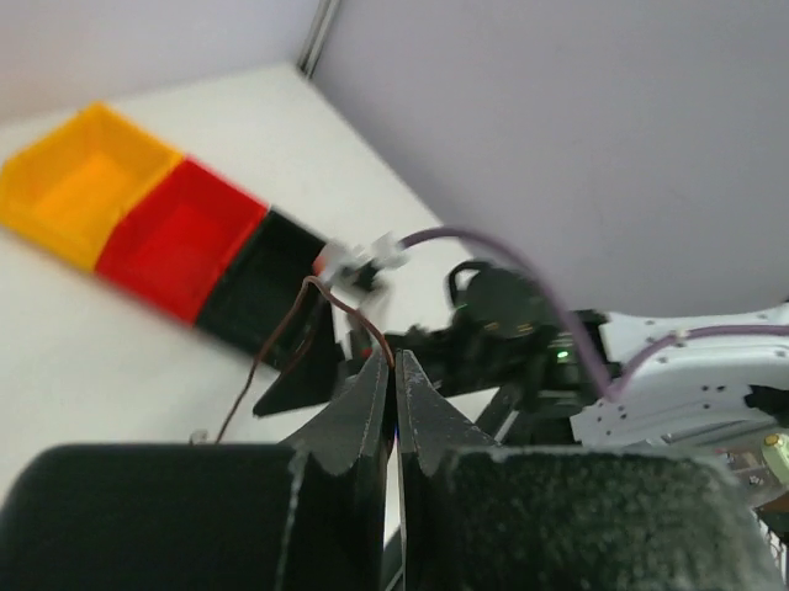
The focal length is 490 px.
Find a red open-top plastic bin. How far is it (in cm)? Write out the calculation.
Position in the image: (168, 253)
Edge pixels: (135, 208), (225, 269)
Size in pixels = sqrt((225 - 135)^2 + (269 - 208)^2) = 109 px
Real size ≈ 12.4 cm
Depth = focal length * real size / size in pixels = 490 * 12.4 / 109 = 55.7 cm
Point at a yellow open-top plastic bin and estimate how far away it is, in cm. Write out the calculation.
Position in the image: (72, 185)
Edge pixels: (29, 239), (126, 121)
Size in pixels = sqrt((126 - 29)^2 + (239 - 121)^2) = 153 px
Real size ≈ 18.0 cm
Depth = focal length * real size / size in pixels = 490 * 18.0 / 153 = 57.6 cm
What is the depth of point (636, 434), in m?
0.544
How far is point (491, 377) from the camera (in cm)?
36.6
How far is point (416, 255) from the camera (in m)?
0.829
